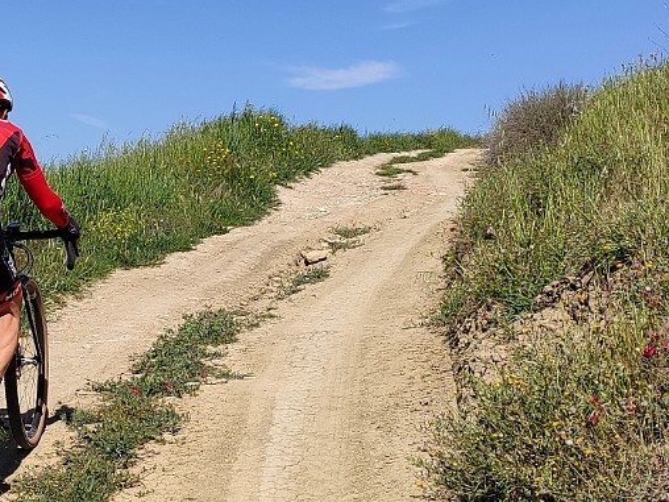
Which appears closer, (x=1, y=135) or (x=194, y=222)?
(x=1, y=135)

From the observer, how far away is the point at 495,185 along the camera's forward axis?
10989 millimetres

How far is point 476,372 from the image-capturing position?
682 cm

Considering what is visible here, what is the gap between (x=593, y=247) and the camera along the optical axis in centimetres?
755

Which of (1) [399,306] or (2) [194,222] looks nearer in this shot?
(1) [399,306]

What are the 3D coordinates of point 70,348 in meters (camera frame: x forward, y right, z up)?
(8.63, -2.59, -0.97)

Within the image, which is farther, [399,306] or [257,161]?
[257,161]

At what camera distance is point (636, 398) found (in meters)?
4.84

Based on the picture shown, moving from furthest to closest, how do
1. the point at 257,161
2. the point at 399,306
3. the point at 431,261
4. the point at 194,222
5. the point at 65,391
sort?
1. the point at 257,161
2. the point at 194,222
3. the point at 431,261
4. the point at 399,306
5. the point at 65,391

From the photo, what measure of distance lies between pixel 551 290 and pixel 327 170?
48.6ft

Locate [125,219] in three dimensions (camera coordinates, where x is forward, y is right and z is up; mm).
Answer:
(13655, -3206, 480)

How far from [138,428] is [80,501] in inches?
49.7

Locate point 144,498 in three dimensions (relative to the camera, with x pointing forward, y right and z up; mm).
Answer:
(5383, -1147, -1492)

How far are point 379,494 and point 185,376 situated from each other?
2.73 m

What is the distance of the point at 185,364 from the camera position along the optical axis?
26.3 ft

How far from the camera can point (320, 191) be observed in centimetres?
1953

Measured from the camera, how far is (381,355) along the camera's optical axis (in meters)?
8.30

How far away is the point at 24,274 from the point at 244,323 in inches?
165

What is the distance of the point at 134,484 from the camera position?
5583 mm

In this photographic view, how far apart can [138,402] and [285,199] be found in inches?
462

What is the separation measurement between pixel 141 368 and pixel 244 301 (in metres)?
2.96

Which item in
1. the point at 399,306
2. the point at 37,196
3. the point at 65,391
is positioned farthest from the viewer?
the point at 399,306

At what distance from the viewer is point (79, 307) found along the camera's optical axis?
10.2 m
